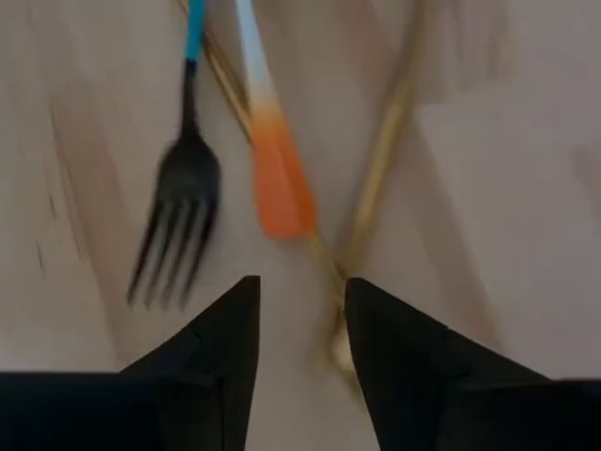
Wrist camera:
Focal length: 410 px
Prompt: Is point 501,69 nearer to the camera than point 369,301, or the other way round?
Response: Point 369,301.

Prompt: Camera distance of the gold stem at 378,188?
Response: 153 millimeters.

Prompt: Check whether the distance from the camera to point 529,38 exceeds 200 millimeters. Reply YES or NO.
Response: NO.

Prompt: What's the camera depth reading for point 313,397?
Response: 146 millimeters.

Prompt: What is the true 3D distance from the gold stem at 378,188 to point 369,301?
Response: 72 millimeters.

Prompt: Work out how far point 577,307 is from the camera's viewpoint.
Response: 147 millimeters.

